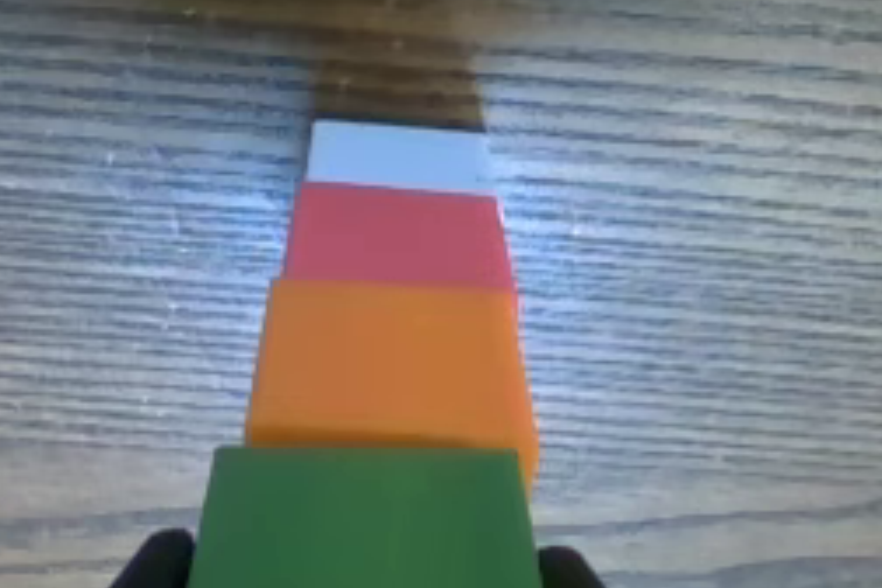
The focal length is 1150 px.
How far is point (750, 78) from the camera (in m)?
0.165
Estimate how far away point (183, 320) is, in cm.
18.3
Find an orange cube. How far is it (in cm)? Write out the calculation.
Position in the image: (390, 372)
Opposite edges: (259, 353), (527, 387)
Apparent size = √((527 - 259)² + (387 - 353)²) = 270 px
Actual size ≈ 2.5 cm
Depth = focal length × actual size / apparent size = 1150 × 2.5 / 270 = 10.6 cm
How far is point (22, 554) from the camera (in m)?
0.205
